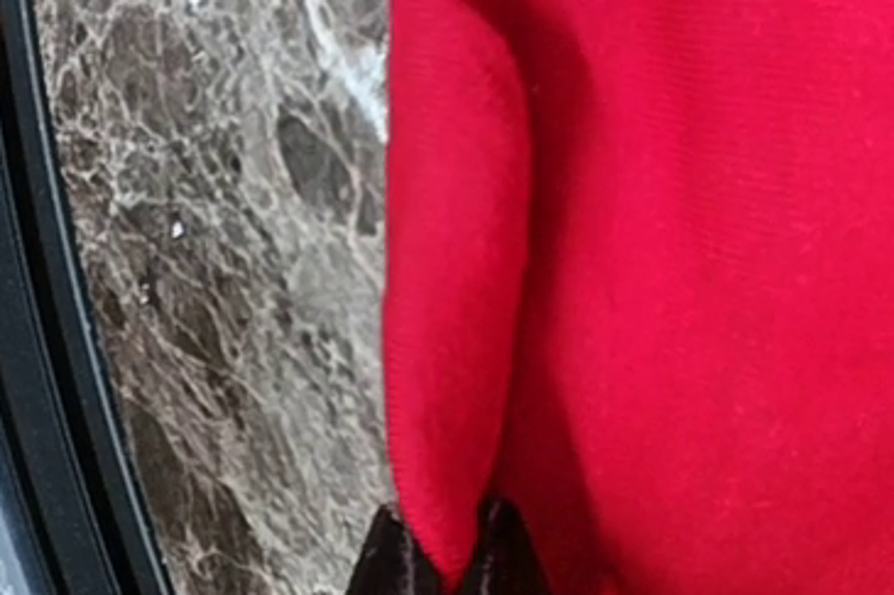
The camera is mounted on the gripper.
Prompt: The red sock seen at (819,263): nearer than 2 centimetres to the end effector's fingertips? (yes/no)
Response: No

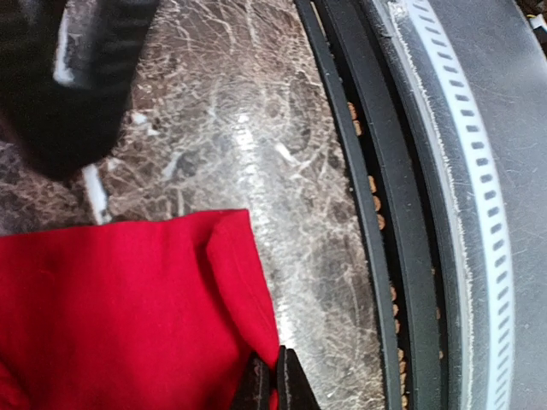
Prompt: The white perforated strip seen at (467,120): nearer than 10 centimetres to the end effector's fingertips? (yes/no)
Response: No

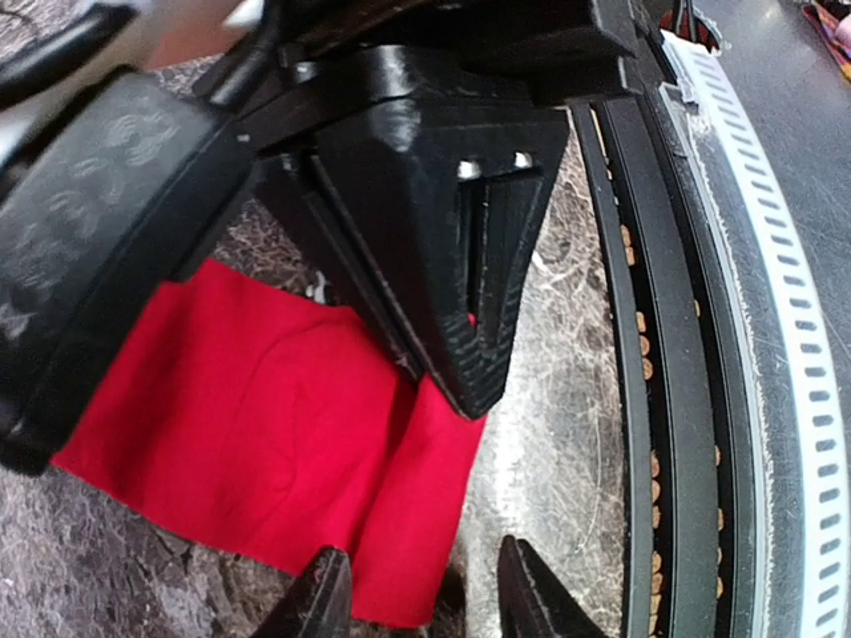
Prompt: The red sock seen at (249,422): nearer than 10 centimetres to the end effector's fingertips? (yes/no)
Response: Yes

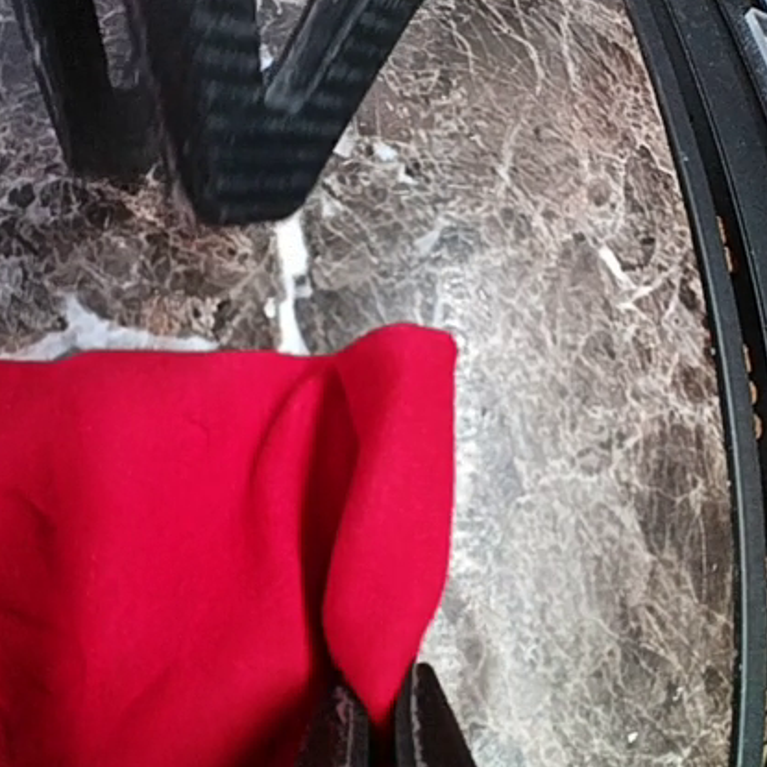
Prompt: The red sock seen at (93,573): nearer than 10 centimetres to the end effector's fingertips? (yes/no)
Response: Yes

